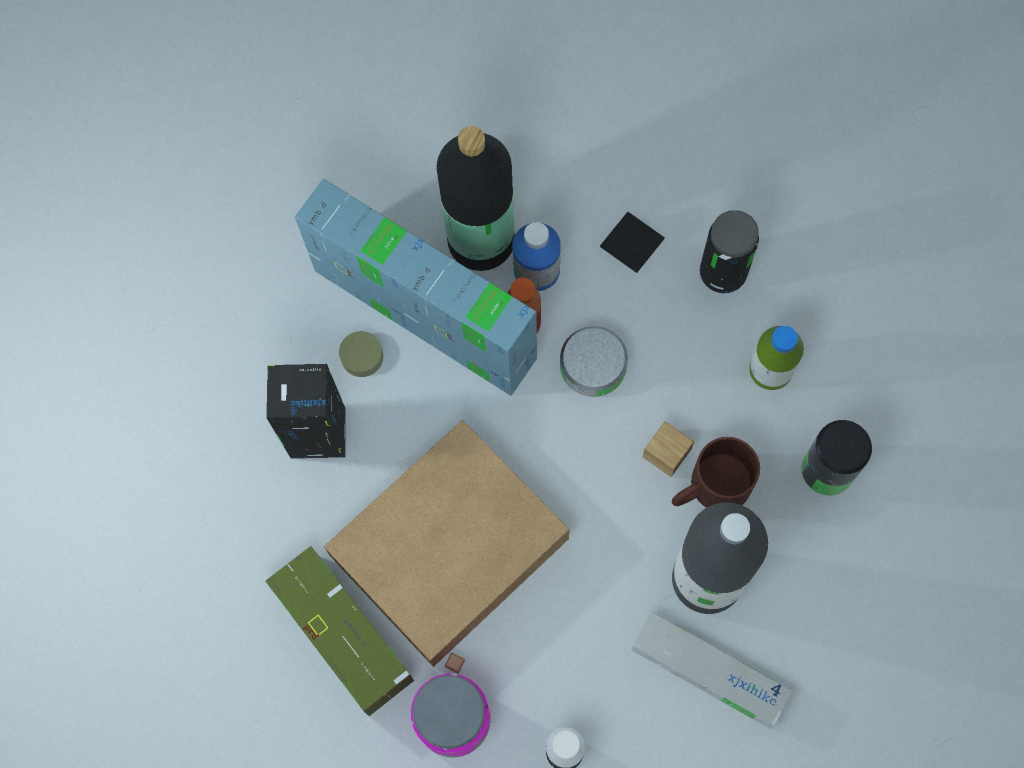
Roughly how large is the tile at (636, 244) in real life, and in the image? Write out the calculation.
Real size ≈ 5.9 cm
Opposite edges: (614, 228), (650, 255)
Apparent size = √((650 - 614)² + (255 - 228)²) = 45 px
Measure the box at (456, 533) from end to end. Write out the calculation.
Real size ≈ 22.8 cm
Opposite edges: (378, 607), (517, 476)
Apparent size = √((517 - 378)² + (607 - 476)²) = 191 px
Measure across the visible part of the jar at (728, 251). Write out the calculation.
Real size ≈ 5.9 cm
Opposite edges: (705, 245), (752, 257)
Apparent size = √((752 - 705)² + (257 - 245)²) = 49 px
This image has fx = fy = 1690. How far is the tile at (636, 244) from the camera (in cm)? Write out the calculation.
Distance = focal length · real size / apparent size = 1690 · 5.9 / 45 = 221.6 cm
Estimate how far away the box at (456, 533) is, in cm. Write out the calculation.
Distance = focal length · real size / apparent size = 1690 · 22.8 / 191 = 201.7 cm
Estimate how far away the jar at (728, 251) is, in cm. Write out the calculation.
Distance = focal length · real size / apparent size = 1690 · 5.9 / 49 = 203.5 cm
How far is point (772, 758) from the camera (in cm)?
199.9
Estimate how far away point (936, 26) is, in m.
2.266
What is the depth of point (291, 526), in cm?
208.9
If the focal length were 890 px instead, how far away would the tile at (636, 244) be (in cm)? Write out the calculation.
Distance = focal length · real size / apparent size = 890 · 5.9 / 45 = 116.7 cm
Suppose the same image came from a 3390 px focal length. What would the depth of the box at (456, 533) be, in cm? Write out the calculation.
Distance = focal length · real size / apparent size = 3390 · 22.8 / 191 = 404.7 cm
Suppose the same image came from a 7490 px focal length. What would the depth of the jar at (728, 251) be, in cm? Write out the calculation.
Distance = focal length · real size / apparent size = 7490 · 5.9 / 49 = 901.9 cm
